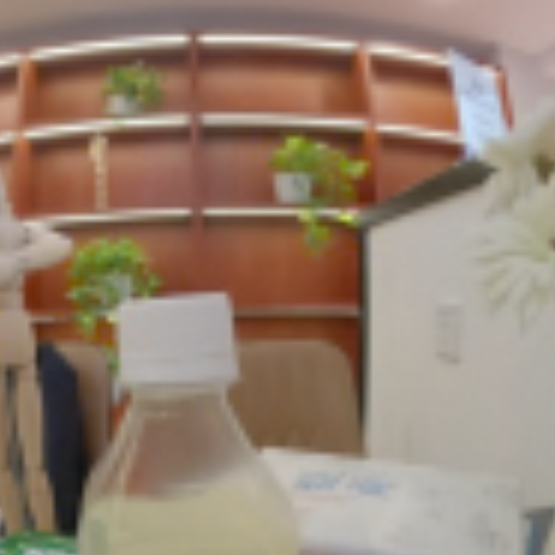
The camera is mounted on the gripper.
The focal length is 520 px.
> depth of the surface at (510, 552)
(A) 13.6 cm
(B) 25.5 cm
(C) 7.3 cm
B
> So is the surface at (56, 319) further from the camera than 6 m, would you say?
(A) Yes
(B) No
B
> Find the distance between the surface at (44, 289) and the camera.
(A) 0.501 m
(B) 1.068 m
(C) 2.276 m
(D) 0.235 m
C
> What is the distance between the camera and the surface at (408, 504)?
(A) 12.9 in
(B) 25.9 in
A
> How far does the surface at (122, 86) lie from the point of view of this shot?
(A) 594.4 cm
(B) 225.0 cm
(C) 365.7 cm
B
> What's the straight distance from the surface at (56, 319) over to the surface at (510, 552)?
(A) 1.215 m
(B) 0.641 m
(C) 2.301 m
C
